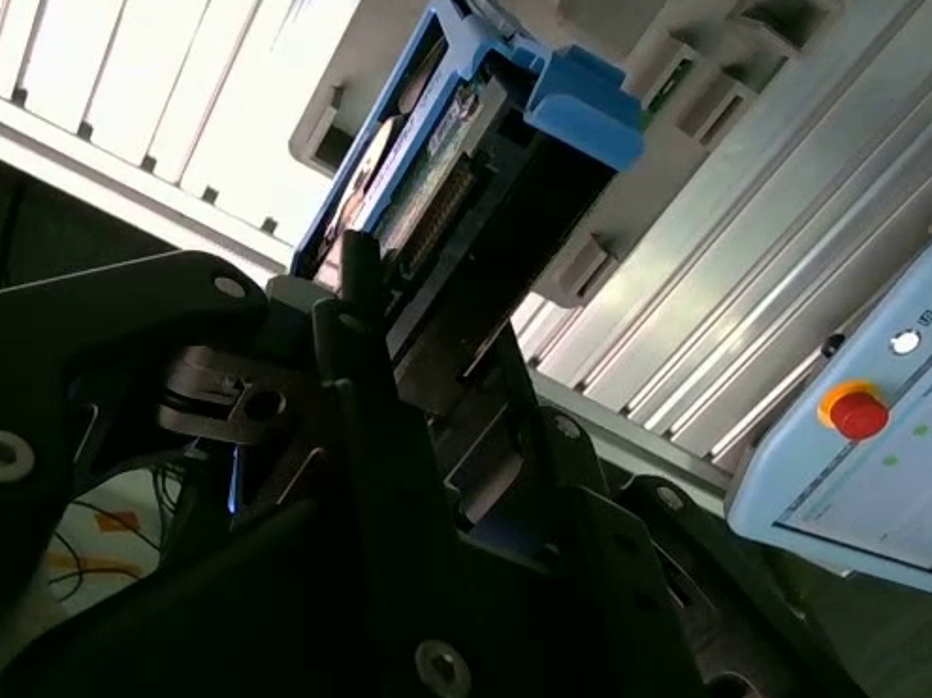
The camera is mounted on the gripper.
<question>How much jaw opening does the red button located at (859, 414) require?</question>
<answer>3.0 cm.</answer>
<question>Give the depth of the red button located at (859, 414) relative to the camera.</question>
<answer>44.8 cm.</answer>
